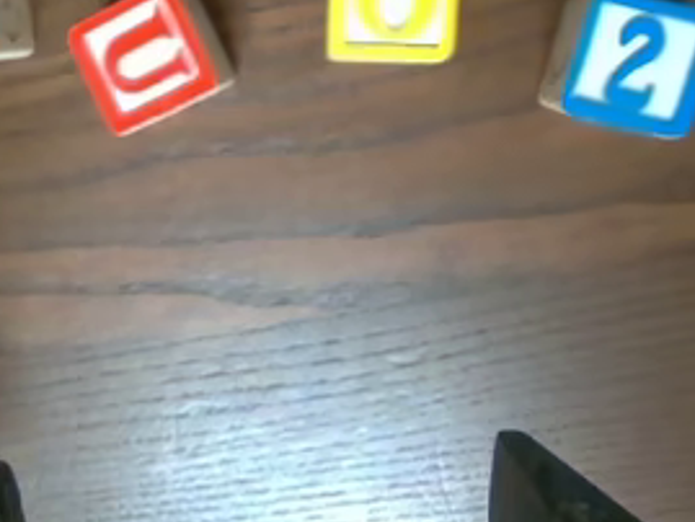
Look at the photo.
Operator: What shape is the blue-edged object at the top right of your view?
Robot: A cube
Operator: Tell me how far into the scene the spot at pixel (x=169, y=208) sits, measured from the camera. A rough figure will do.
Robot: Maybe 243 millimetres.
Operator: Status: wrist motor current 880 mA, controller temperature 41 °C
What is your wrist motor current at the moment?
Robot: My wrist motor current is 880 mA.
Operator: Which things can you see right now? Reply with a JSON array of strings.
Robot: ["red-lettered block", "yellow-lettered block", "blue block with the number 2", "partly visible plain wooden block", "wood-grain surface", "dark gripper fingers"]
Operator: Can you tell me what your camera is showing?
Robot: My camera shows a brown wood-grain surface with colourful toy blocks along the top edge, a glare of light near the bottom, and the dark tips of my gripper at the lower edge.
